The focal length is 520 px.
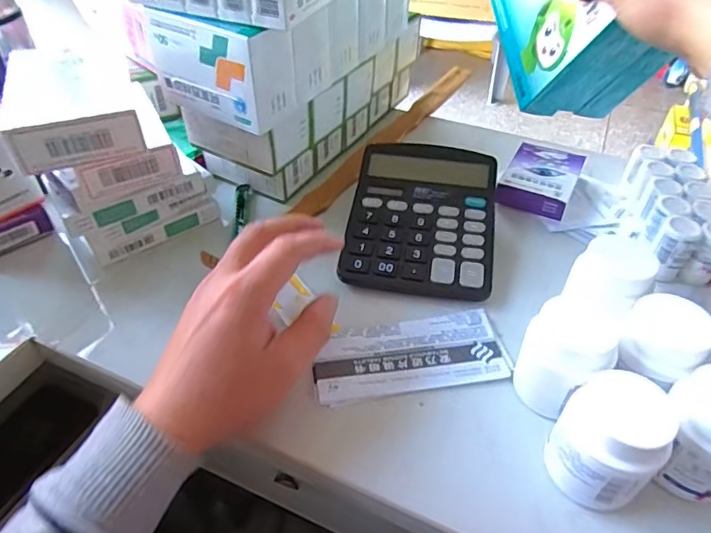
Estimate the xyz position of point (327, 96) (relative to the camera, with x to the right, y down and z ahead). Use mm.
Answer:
(-23, -141, 430)

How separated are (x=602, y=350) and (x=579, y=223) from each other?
0.198 meters

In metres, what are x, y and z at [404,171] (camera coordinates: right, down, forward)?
(0.044, -0.084, 0.460)

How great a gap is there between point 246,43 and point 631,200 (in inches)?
14.04

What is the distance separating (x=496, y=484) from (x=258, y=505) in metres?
0.762

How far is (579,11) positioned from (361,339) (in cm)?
25.8

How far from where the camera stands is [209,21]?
33.2 cm

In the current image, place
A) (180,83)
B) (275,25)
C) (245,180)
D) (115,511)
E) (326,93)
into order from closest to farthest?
(115,511), (275,25), (180,83), (326,93), (245,180)

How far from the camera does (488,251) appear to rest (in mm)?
404

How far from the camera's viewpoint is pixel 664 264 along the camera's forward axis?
0.392 m

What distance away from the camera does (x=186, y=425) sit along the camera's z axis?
0.842 ft

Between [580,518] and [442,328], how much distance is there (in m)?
0.140

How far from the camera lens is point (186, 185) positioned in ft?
1.364

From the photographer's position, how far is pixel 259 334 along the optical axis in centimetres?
27.9

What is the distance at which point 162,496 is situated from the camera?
0.261 metres

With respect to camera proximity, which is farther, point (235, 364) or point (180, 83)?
point (180, 83)

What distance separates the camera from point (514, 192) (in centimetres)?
45.8

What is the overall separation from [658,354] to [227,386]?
0.237 metres

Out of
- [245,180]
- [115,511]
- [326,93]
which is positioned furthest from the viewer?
[245,180]

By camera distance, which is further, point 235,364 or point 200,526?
point 200,526

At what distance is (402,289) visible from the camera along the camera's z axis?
0.385 meters

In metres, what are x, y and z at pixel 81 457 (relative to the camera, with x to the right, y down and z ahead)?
(-0.137, 0.095, 0.259)

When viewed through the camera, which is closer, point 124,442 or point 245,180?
point 124,442
